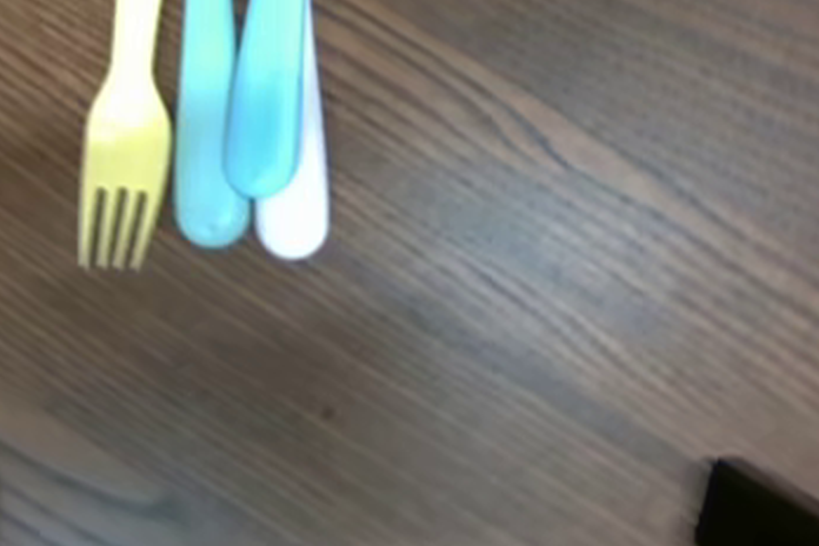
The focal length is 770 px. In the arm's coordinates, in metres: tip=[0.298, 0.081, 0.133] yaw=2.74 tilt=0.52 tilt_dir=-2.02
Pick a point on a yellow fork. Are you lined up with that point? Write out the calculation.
Yellow fork: at (130, 137)
Going straight down, the gripper lands at: (327, 353)
Gap right in the image ≈ -0.060 m
Gap up in the image ≈ 0.065 m
Image right, in the arm's axes = (cos(yaw), sin(yaw)) = (cos(2.74), sin(2.74)) = (-0.920, 0.391)
Image up, in the arm's axes = (-sin(yaw), cos(yaw)) = (-0.391, -0.920)
Move = gap right × image right + gap up × image up = -0.060 × (-0.920, 0.391) + 0.065 × (-0.391, -0.920) = (0.030, -0.083) m
Goal = tip + move = (0.298, 0.081) + (0.030, -0.083) = (0.328, -0.002) m
Length of the move = √(0.030² + (-0.083)²) = 0.088 m
Lined up (within 0.02 m)? 0.088 ≥ 0.02, so no
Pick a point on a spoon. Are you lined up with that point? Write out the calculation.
Spoon: at (297, 210)
Going straight down, the gripper lands at: (327, 353)
Gap right in the image ≈ -0.010 m
Gap up in the image ≈ 0.044 m
Image right, in the arm's axes = (cos(yaw), sin(yaw)) = (cos(2.74), sin(2.74)) = (-0.920, 0.391)
Image up, in the arm's axes = (-sin(yaw), cos(yaw)) = (-0.391, -0.920)
Move = gap right × image right + gap up × image up = -0.010 × (-0.920, 0.391) + 0.044 × (-0.391, -0.920) = (-0.008, -0.044) m
Goal = tip + move = (0.298, 0.081) + (-0.008, -0.044) = (0.290, 0.037) m
Length of the move = √((-0.008)² + (-0.044)²) = 0.045 m
Lined up (within 0.02 m)? 0.045 ≥ 0.02, so no
